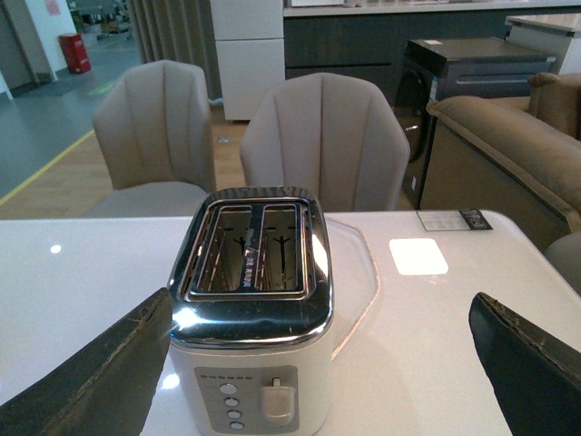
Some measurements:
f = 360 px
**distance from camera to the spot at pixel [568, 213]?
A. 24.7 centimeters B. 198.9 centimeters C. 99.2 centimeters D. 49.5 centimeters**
C. 99.2 centimeters

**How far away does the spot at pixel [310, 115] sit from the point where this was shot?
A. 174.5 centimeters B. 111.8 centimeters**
B. 111.8 centimeters

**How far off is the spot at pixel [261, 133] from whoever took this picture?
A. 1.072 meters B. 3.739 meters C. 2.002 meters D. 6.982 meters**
A. 1.072 meters

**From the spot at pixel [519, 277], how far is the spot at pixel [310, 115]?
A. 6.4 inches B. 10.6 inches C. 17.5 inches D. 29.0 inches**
D. 29.0 inches

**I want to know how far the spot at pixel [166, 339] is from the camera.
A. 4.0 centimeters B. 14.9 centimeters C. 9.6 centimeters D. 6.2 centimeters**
C. 9.6 centimeters

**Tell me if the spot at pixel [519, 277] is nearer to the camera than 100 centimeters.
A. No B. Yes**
B. Yes

